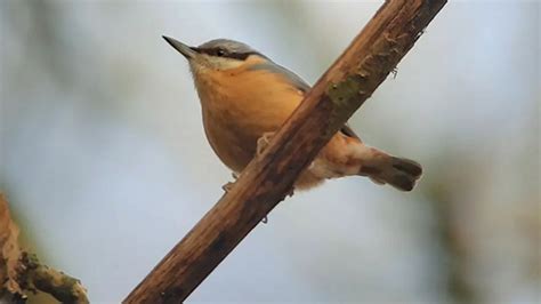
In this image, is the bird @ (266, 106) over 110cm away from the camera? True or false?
False

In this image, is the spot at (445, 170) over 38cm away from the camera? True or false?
True

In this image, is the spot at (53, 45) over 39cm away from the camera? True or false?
True

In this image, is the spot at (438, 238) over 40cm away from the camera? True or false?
True

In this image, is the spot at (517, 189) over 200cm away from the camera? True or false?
False

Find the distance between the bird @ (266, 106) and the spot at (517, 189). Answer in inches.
~6.5in

